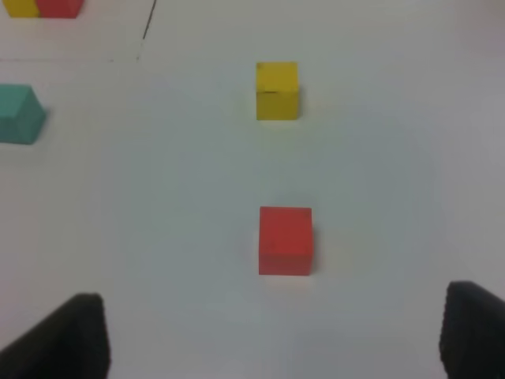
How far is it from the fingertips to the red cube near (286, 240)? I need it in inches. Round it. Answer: about 9 inches
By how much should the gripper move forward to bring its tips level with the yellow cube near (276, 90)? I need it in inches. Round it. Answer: about 14 inches
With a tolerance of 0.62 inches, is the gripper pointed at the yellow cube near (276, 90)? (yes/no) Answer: no
